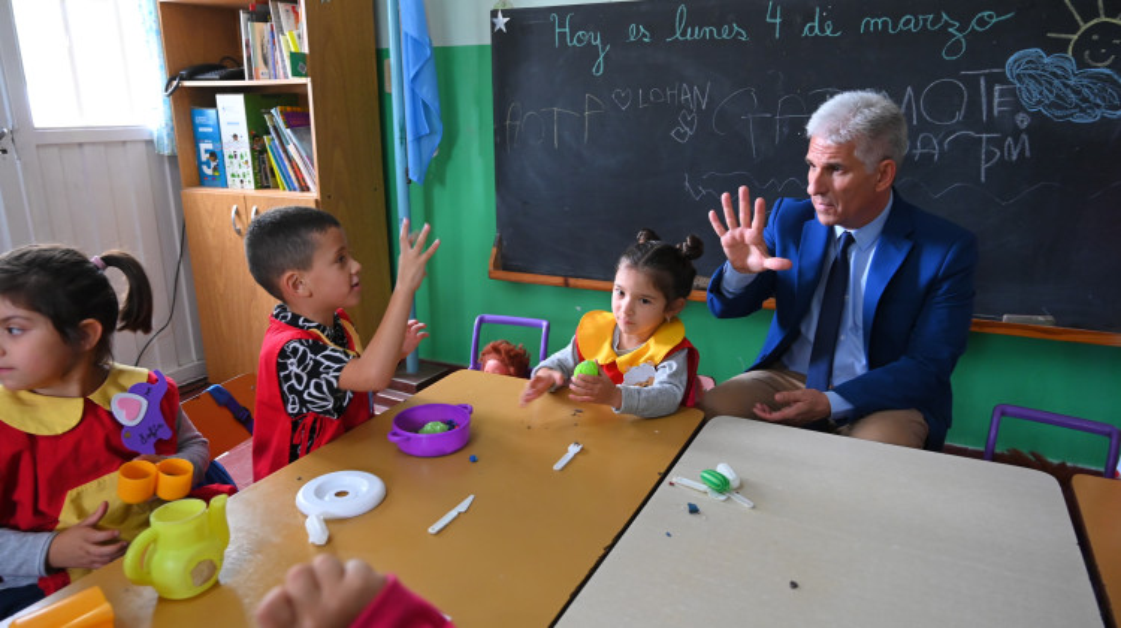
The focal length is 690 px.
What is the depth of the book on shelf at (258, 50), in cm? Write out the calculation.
Edge pixels: (259, 21), (260, 79)
Physical size parallel to the image plane: about 27.5 cm
Size in pixels = sqrt((260 - 259)^2 + (79 - 21)^2) = 58 px
Depth = focal length * physical size / size in pixels = 690 * 27.5 / 58 = 327.2 cm
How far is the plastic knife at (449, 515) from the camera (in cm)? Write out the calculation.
Edge pixels: (429, 534), (475, 497)
Physical size parallel to the image plane: about 9.6 cm
Size in pixels = sqrt((475 - 429)^2 + (534 - 497)^2) = 59 px
Depth = focal length * physical size / size in pixels = 690 * 9.6 / 59 = 112.3 cm
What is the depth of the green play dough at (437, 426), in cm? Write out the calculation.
Edge pixels: (418, 430), (453, 426)
Physical size parallel to the image plane: about 7.1 cm
Size in pixels = sqrt((453 - 418)^2 + (430 - 426)^2) = 35 px
Depth = focal length * physical size / size in pixels = 690 * 7.1 / 35 = 140.0 cm
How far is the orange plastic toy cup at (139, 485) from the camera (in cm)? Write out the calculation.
Edge pixels: (136, 459), (136, 504)
Physical size parallel to the image plane: about 6.8 cm
Size in pixels = 504 - 459 = 45 px
Depth = focal length * physical size / size in pixels = 690 * 6.8 / 45 = 104.3 cm
